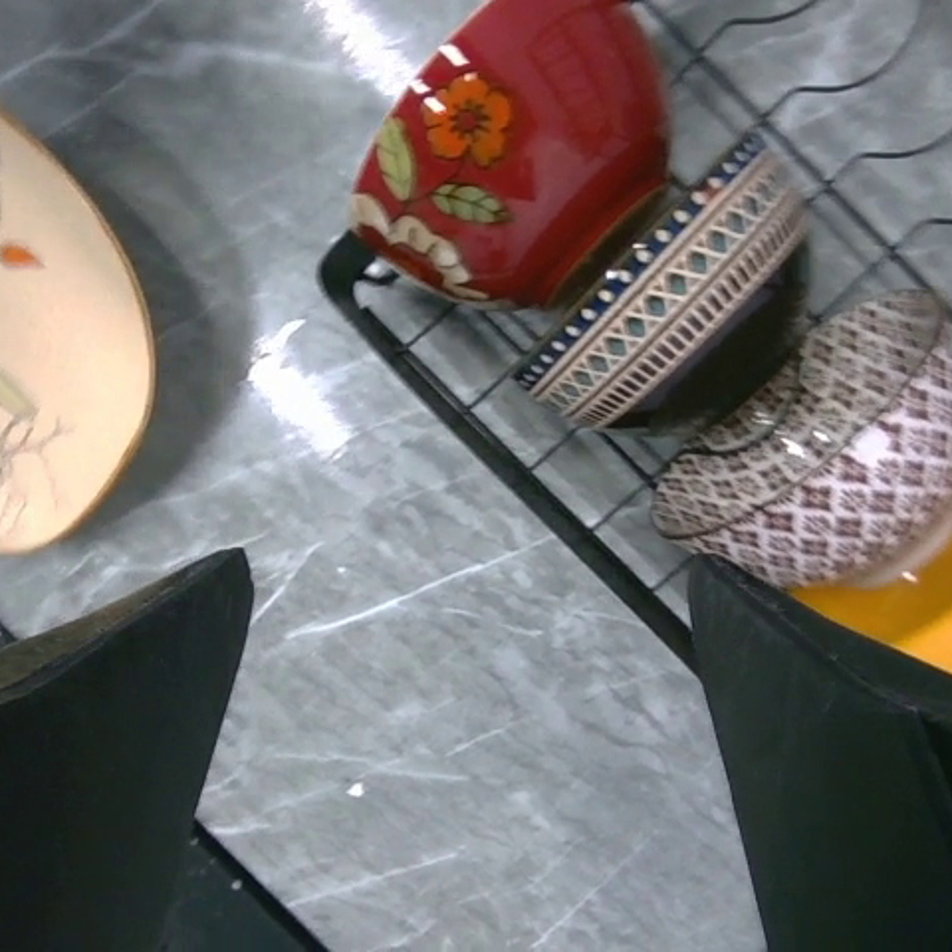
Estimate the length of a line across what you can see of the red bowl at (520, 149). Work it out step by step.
True size ≈ 7.0 cm
Edges: (429, 62), (617, 230)
Apparent size = √((617 - 429)² + (230 - 62)²) = 252 px
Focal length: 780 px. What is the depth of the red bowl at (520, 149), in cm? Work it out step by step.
Distance = focal length · true size / apparent size = 780 · 7.0 / 252 = 21.7 cm
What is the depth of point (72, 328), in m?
0.322
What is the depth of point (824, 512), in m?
0.220
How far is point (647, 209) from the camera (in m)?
0.239
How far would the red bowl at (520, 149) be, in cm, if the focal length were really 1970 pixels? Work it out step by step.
Distance = focal length · true size / apparent size = 1970 · 7.0 / 252 = 54.7 cm
